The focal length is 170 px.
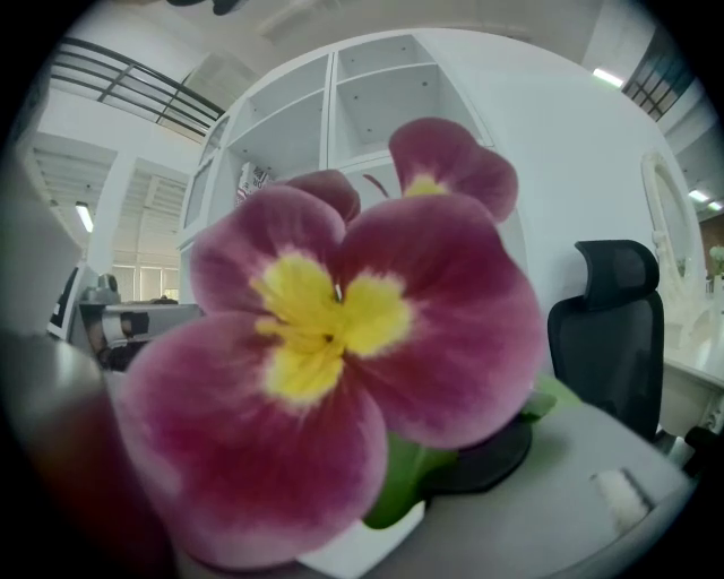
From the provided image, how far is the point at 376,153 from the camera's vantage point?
9.41 inches

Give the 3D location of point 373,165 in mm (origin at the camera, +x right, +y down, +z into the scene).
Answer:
(17, -196, 241)

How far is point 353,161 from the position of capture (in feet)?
0.827

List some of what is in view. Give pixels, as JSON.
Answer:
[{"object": "flowers", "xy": [328, 339]}]

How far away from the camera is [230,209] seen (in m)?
0.446

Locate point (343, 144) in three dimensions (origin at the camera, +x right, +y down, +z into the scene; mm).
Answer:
(-45, -322, 318)

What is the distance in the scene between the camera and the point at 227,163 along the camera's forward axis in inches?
16.30

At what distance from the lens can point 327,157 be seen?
0.898ft

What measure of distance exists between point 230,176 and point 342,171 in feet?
1.581

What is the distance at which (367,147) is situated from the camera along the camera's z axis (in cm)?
50.6

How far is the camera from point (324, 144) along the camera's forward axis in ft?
0.911

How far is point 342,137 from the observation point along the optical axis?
309 millimetres
